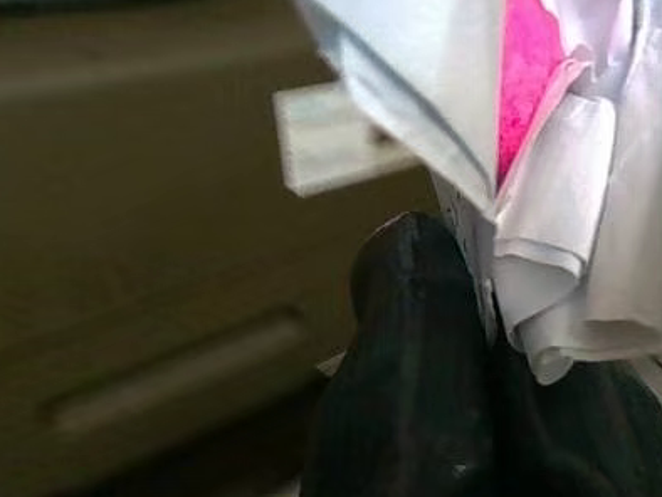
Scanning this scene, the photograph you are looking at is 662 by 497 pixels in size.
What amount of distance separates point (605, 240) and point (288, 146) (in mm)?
253

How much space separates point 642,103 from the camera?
0.209ft

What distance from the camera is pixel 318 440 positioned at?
6.4 cm

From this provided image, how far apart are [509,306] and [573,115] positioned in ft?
0.067

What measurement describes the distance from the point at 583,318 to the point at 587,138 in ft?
0.058

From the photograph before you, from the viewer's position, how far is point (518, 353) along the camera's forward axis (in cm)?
6.5

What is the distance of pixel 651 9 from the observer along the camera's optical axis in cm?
6.6

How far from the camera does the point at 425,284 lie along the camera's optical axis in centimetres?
7.0

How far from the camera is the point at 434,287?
2.73 inches

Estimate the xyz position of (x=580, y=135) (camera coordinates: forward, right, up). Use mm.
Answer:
(64, 25, 11)

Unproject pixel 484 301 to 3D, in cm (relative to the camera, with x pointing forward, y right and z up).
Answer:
(6.7, 1.5, -0.5)

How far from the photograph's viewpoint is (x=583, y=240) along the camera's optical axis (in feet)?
0.199

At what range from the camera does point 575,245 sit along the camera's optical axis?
0.061 m

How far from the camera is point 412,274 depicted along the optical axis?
0.071 m

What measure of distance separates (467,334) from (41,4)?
1.140 ft

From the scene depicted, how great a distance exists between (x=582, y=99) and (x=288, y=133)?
24.5 cm

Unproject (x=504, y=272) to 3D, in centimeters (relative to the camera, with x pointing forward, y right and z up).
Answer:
(6.3, 1.6, -0.2)
